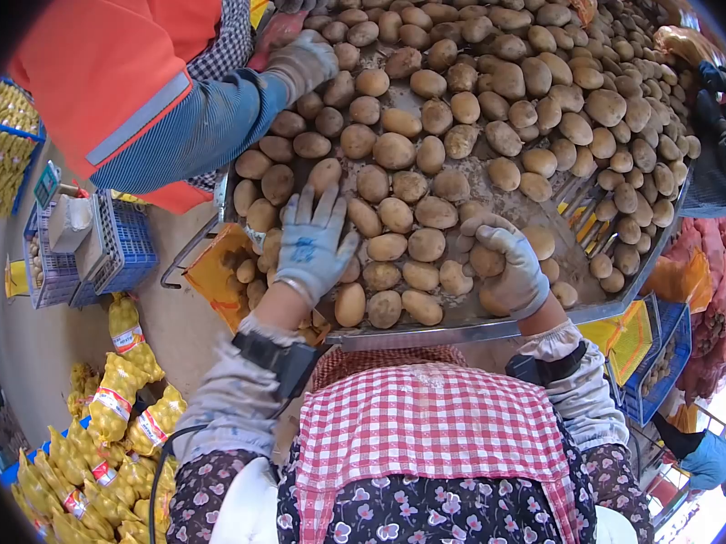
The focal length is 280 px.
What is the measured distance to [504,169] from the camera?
36.8 cm

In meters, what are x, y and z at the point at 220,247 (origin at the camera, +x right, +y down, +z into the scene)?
(-0.330, -0.058, 0.585)

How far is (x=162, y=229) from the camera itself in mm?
1234

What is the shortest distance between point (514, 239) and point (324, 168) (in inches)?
11.05

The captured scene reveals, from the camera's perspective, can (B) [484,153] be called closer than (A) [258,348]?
No

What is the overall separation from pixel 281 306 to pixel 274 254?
0.376 feet

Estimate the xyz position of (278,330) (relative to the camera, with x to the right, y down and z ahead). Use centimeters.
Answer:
(-10.0, 6.8, 31.1)

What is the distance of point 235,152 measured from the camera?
0.804ft

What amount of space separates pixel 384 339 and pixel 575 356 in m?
0.307

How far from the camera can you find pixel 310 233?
36.8 centimetres

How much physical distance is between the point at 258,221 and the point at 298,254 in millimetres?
111

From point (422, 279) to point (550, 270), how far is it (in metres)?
0.226

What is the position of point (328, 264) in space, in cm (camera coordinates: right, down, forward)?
(-4.4, -1.0, 36.1)

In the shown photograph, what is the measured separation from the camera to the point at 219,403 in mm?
249

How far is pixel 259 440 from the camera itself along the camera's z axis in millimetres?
242

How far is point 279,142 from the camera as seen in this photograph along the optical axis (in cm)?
39.7

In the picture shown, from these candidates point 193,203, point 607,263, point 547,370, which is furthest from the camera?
point 193,203

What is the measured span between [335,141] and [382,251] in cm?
20.0

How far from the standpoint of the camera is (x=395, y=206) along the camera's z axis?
1.259ft

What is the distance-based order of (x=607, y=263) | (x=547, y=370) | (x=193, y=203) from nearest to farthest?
(x=547, y=370)
(x=607, y=263)
(x=193, y=203)

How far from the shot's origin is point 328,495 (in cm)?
13.5

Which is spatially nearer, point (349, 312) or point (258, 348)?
point (258, 348)
